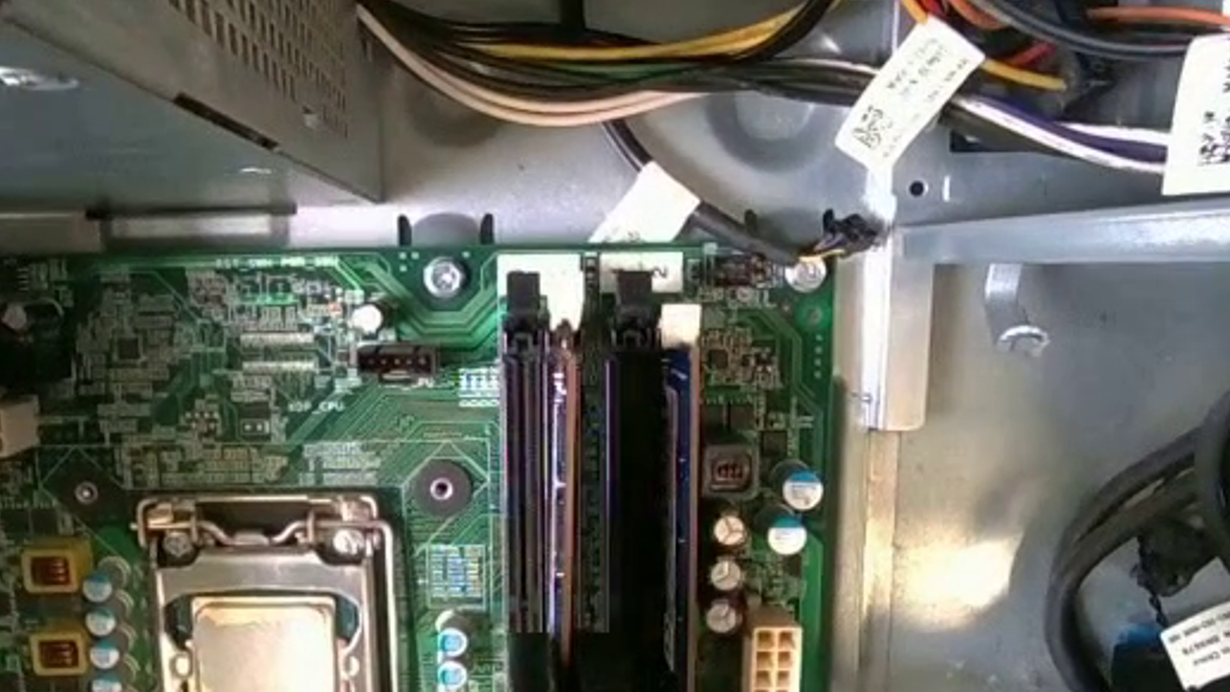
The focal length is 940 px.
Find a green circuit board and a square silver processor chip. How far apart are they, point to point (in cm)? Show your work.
Green circuit board: at (182, 374), depth: about 19.3 cm
Square silver processor chip: at (265, 648), depth: about 19.7 cm
Gap across the image: about 6.0 cm
Depth gap = 19.7 - 19.3 = 0.4 cm
Distance = sqrt(gap across the image^2 + depth gap^2) = sqrt(6.0^2 + 0.4^2) = 6.0 cm
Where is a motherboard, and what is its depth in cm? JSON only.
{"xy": [96, 529], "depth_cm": 19.9}
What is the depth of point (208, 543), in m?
0.20
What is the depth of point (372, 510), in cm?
19.6
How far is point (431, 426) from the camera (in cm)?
19.4
